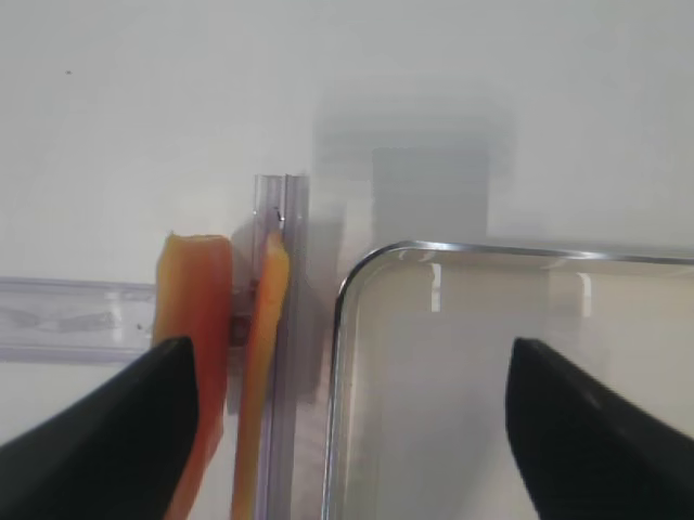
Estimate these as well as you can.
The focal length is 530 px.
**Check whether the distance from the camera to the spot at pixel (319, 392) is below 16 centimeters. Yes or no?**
No

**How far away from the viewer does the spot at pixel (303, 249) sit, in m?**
0.227 meters

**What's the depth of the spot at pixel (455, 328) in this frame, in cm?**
23.6 centimeters

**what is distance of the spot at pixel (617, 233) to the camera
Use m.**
0.233 meters

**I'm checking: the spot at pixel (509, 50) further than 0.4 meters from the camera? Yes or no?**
No

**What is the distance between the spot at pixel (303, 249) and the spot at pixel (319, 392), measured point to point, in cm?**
6.3 centimeters

